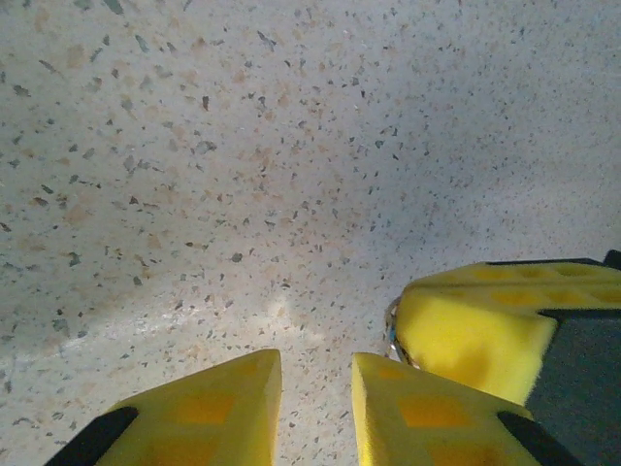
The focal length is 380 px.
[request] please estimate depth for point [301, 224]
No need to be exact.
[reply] 14 cm
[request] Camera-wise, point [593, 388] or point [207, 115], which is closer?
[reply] point [593, 388]
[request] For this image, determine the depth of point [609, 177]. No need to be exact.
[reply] 34 cm
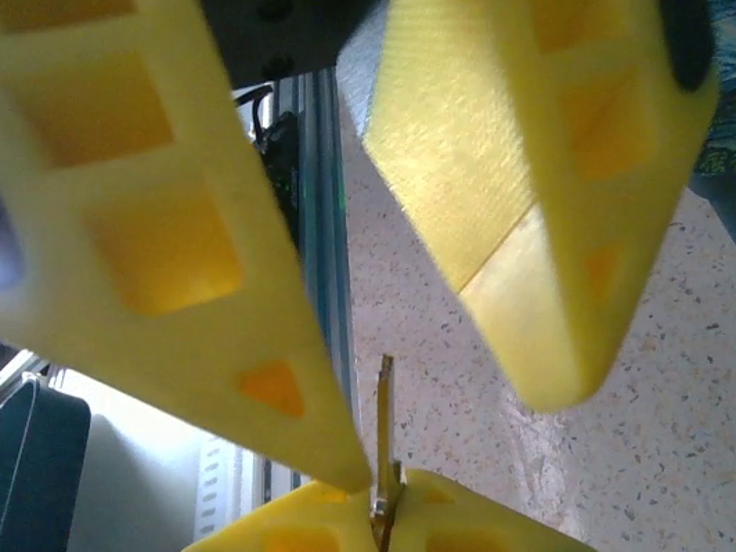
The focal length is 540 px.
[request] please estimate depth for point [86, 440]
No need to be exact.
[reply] 59 cm
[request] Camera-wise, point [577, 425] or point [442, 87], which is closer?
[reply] point [442, 87]
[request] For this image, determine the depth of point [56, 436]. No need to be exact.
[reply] 56 cm
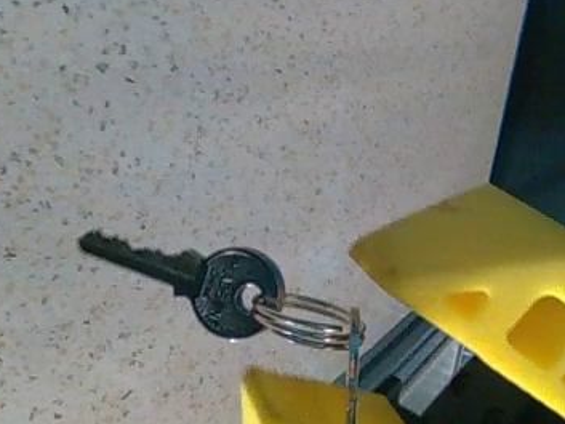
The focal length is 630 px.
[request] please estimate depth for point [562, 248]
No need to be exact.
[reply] 10 cm
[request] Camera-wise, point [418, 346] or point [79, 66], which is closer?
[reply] point [79, 66]
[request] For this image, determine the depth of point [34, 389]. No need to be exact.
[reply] 22 cm
